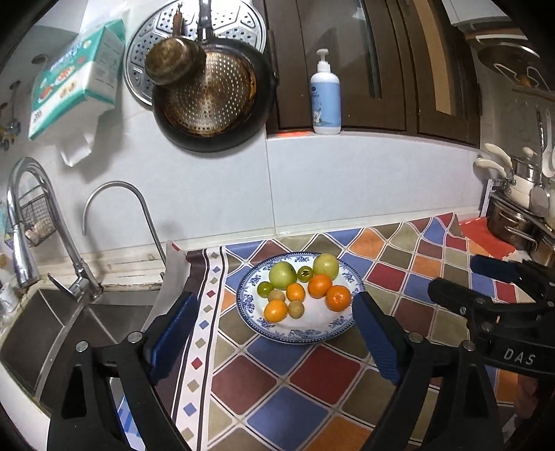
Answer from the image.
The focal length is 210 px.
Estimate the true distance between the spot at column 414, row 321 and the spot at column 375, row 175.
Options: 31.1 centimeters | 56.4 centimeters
31.1 centimeters
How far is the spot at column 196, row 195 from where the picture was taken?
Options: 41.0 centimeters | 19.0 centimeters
41.0 centimeters
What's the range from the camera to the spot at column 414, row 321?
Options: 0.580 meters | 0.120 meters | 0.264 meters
0.264 meters
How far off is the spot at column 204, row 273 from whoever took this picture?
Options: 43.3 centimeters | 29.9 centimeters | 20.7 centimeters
43.3 centimeters
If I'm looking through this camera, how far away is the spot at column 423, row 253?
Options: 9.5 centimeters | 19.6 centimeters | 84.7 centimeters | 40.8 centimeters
40.8 centimeters
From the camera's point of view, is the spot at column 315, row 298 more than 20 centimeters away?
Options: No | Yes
Yes
